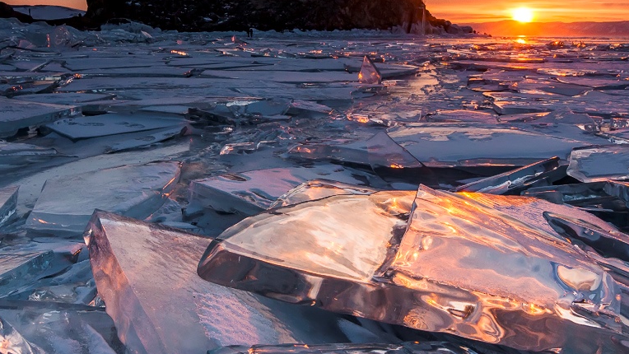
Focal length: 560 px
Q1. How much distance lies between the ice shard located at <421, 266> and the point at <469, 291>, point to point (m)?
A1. 0.112 metres

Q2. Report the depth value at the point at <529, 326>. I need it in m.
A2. 1.052 metres

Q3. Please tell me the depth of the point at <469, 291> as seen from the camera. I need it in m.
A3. 1.075 metres

